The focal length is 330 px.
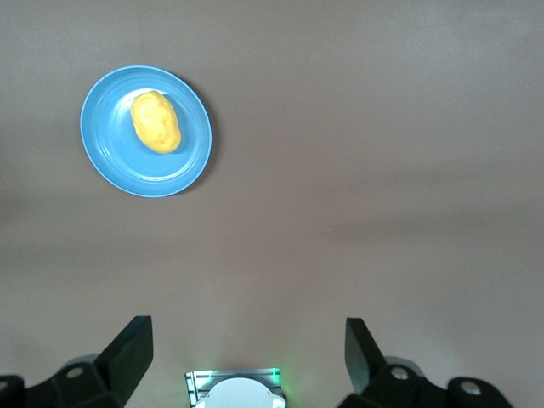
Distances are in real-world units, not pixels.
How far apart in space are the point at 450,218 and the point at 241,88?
419 mm

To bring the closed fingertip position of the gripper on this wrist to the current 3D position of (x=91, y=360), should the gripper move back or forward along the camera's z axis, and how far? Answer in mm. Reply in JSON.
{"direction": "back", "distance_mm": 49}

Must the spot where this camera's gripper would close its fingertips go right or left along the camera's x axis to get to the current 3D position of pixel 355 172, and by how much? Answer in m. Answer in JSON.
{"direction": "right", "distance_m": 0.147}

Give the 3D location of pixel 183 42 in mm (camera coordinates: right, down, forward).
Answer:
(-135, -241, 485)

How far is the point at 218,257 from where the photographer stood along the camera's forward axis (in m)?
0.595

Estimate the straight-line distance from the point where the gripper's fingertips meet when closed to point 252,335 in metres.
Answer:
0.525

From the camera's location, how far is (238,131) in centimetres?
52.6

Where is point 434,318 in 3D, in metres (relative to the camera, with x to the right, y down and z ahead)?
(0.315, 0.222, 0.641)

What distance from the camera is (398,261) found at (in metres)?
0.601

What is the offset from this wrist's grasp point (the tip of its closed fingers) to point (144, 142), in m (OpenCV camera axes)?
(-0.183, -0.154, 0.325)

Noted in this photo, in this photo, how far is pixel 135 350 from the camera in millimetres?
132

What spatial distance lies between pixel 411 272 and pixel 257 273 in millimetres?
287

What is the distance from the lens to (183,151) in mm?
527

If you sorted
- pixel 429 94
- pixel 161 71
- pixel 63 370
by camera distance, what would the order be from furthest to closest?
pixel 429 94, pixel 161 71, pixel 63 370

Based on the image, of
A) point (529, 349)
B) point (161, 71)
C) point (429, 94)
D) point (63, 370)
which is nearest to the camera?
point (63, 370)

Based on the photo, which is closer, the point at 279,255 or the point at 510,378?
the point at 279,255

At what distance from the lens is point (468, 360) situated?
0.674m

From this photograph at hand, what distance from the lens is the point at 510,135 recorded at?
0.532 metres

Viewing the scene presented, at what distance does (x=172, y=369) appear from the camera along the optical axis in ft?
2.208

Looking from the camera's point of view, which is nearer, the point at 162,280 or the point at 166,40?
the point at 166,40

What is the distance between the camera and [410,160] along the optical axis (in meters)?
0.544

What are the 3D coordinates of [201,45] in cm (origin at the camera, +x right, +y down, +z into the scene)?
(-10.9, -23.8, 48.7)

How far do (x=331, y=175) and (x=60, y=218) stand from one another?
0.475 meters

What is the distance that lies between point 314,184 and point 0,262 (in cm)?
58.4

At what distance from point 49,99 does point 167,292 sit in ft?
1.237

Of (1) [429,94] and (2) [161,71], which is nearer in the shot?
(2) [161,71]

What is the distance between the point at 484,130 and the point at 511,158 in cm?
7.1
